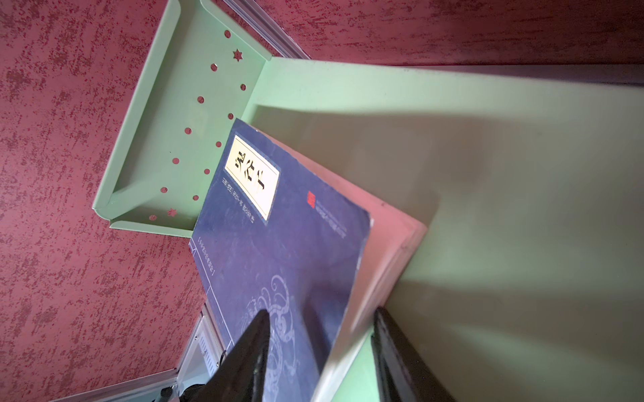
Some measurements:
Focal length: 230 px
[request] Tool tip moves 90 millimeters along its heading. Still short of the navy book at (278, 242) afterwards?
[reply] Nope.
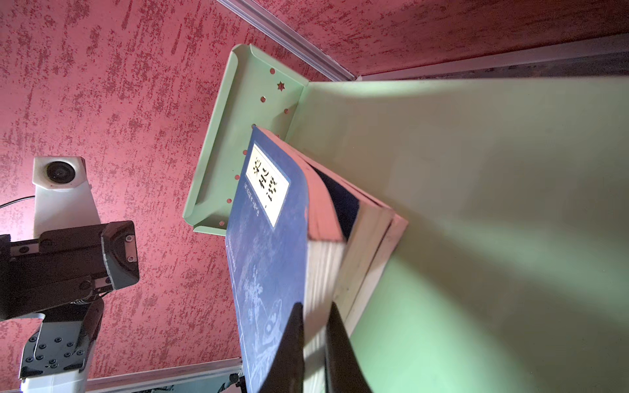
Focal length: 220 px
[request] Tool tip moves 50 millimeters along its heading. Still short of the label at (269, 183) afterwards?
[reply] Yep.
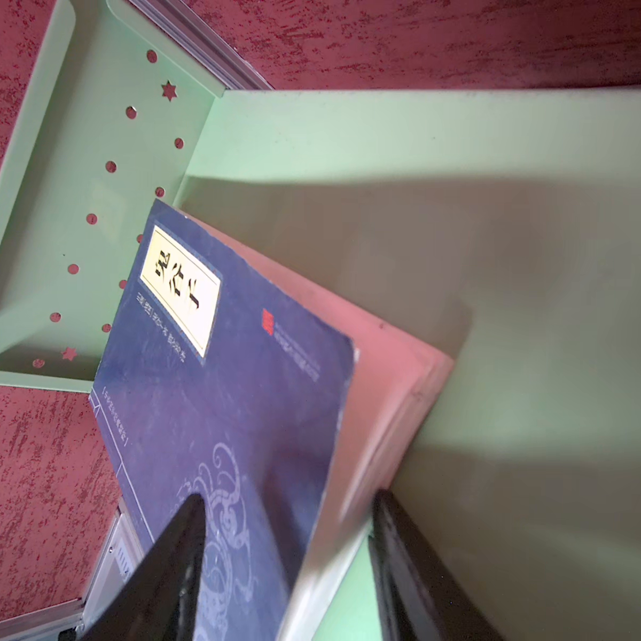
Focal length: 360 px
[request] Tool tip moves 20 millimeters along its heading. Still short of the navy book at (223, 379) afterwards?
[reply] Yep.
